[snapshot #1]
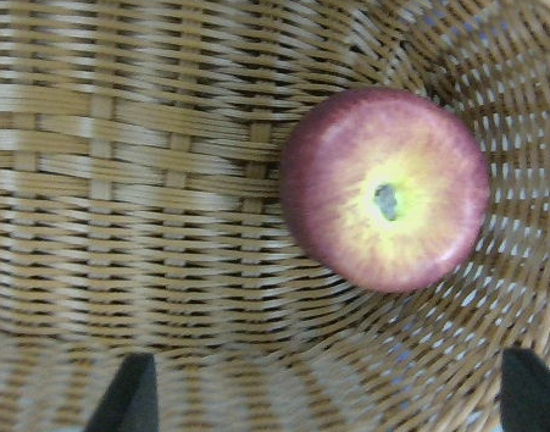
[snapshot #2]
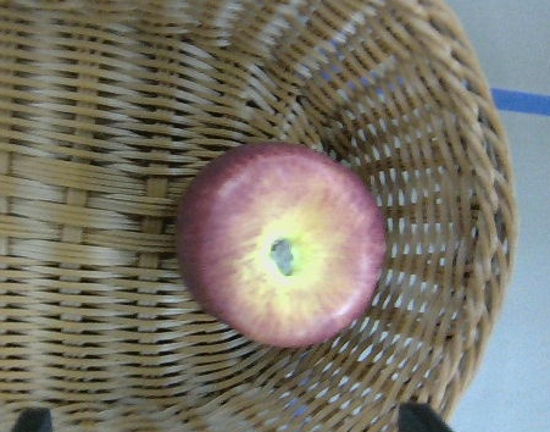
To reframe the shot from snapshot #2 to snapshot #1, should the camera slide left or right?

left

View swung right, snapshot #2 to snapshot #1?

no

